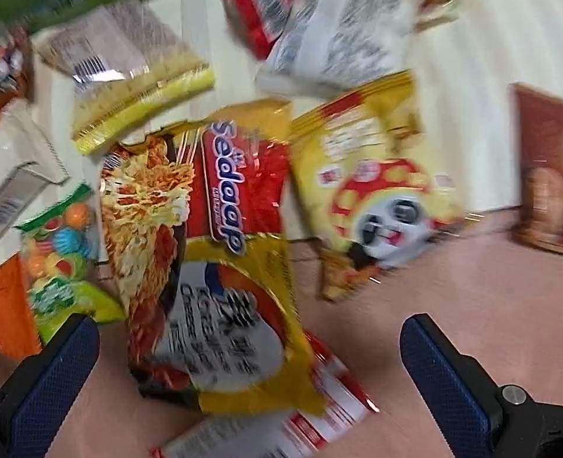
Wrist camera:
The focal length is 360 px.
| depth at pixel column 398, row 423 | 18.6 centimetres |
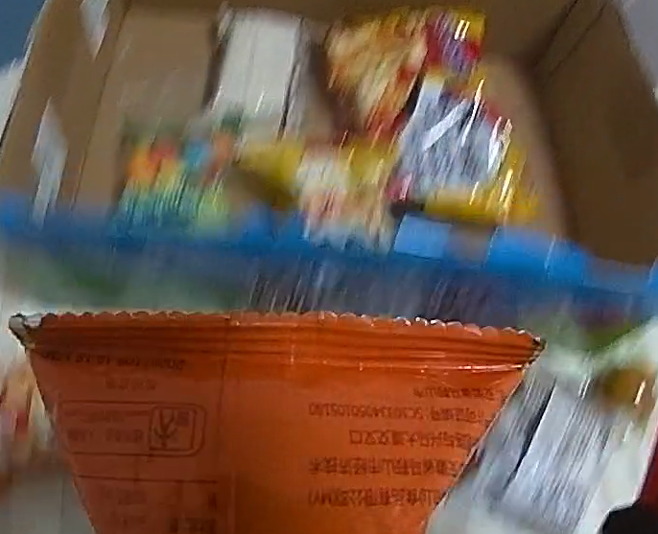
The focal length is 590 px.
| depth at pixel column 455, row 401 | 7.7 centimetres |
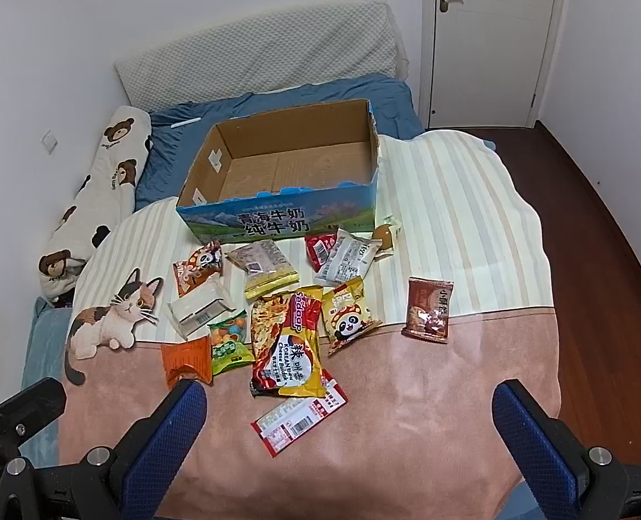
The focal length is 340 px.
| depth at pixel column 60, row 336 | 86.7 centimetres |
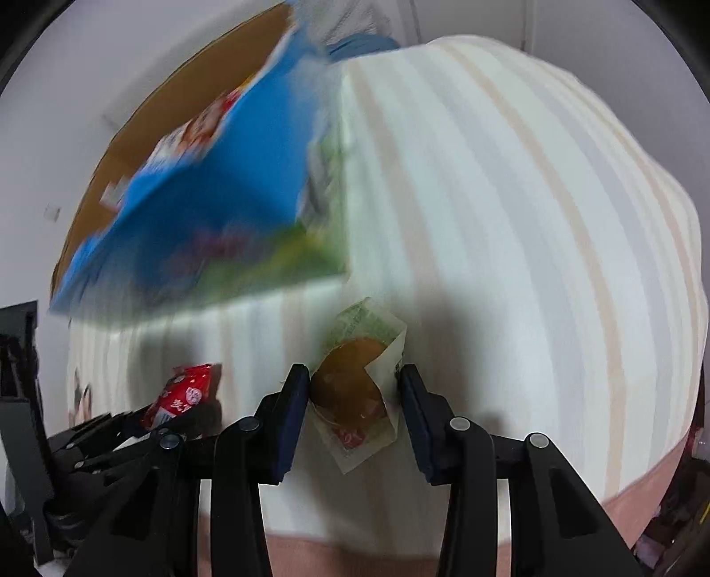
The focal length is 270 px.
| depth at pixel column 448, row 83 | 16.0 centimetres |
